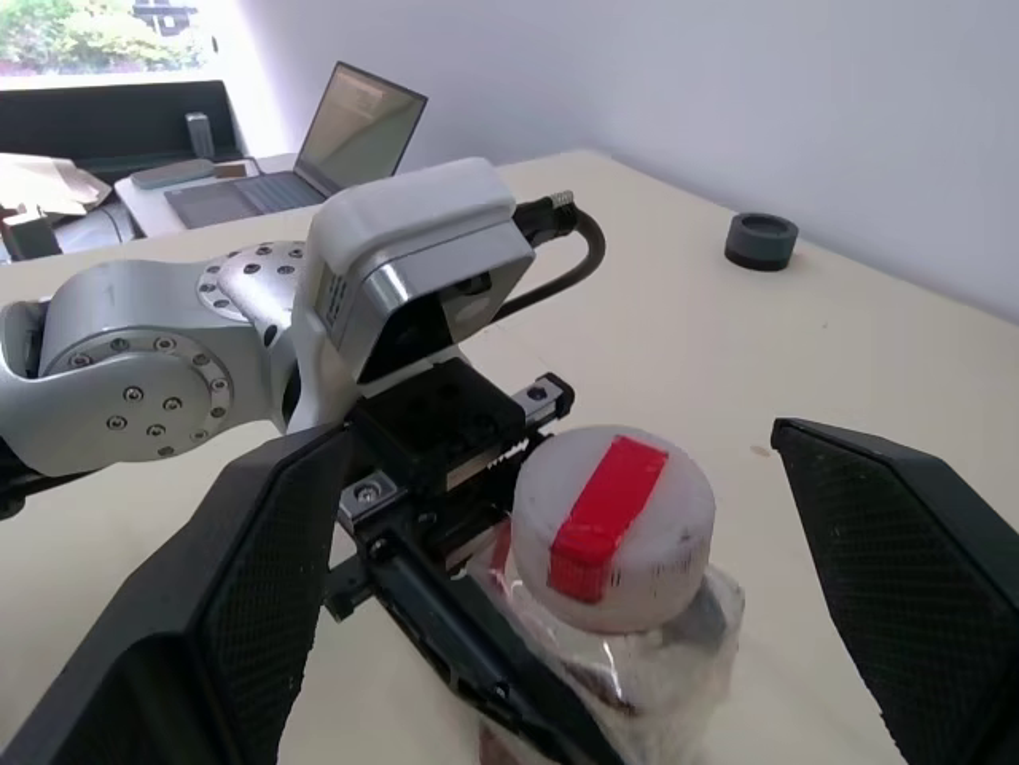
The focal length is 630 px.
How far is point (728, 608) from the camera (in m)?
0.14
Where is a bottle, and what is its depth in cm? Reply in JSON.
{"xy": [599, 574], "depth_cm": 10.9}
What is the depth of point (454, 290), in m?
0.14
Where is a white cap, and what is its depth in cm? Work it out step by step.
Position in the image: (613, 506)
Opposite edges: (598, 632), (624, 428)
Span in the image = √((624 - 598)² + (632 - 428)²) = 206 px
Physical span ≈ 3.9 cm
Depth = focal length × physical span / span in the image = 630 × 3.9 / 206 = 11.9 cm
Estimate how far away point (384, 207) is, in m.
0.13
